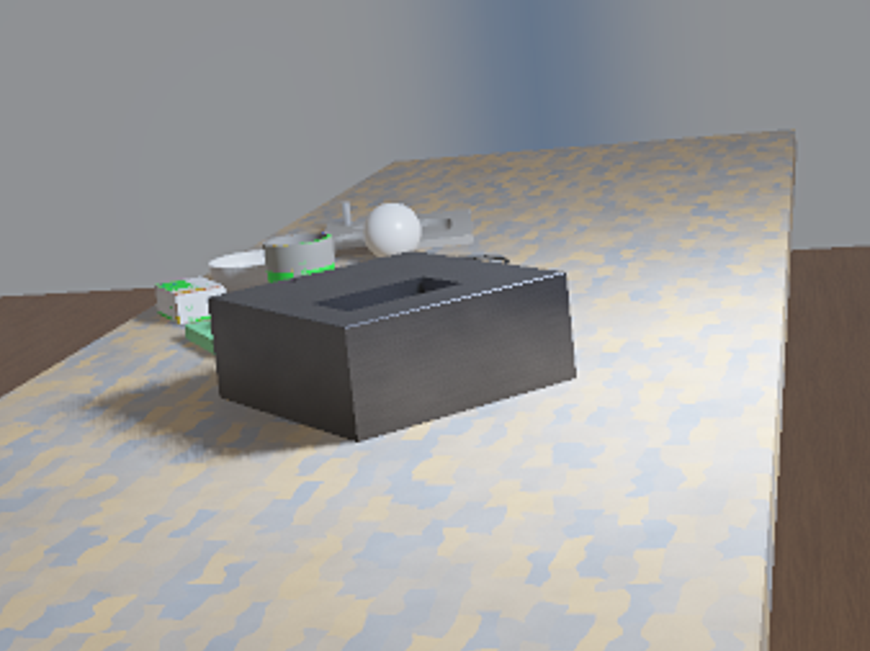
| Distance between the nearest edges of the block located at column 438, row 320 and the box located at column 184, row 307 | 9.7 inches |
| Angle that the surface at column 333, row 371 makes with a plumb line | 0 deg |
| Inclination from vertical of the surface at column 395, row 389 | 0 deg |
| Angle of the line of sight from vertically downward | 77 deg |
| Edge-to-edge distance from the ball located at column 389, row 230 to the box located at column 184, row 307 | 7.5 inches |
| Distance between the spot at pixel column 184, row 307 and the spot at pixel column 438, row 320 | 17.2 inches |
